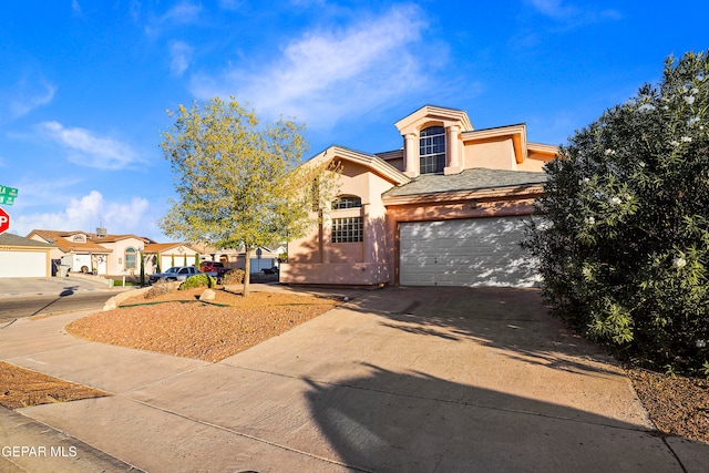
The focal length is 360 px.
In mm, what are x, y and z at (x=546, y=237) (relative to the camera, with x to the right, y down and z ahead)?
(3756, 22, 7105)

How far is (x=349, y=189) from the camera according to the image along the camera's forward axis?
578 inches

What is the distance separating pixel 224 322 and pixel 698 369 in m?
8.69

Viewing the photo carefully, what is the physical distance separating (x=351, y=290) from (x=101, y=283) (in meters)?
24.8

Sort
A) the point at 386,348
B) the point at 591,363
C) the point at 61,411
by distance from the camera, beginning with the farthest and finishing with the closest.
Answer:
the point at 386,348 → the point at 591,363 → the point at 61,411

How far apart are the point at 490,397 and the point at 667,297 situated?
8.23 feet

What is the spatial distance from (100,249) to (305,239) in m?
38.8

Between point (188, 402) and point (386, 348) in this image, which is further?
point (386, 348)

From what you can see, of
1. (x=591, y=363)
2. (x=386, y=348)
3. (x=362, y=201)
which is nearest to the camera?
(x=591, y=363)

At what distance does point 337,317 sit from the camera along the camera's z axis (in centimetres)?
922

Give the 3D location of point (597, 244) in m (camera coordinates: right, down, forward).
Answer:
(3.69, 0.12, 5.52)

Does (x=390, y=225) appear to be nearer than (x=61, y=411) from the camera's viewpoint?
No

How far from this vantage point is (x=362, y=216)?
46.9 ft

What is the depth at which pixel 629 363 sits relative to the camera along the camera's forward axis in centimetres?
545

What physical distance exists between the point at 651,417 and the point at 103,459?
5.68 meters

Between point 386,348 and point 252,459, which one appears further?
point 386,348

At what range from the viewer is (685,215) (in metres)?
4.65

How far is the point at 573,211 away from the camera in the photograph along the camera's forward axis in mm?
5586

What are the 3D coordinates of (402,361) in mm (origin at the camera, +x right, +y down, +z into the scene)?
(798, 2074, 6023)

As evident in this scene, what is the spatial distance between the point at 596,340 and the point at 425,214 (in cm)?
875

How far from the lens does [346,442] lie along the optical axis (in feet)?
12.3

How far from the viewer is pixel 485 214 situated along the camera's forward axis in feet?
43.5

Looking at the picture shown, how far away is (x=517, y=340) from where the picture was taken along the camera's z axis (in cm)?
677
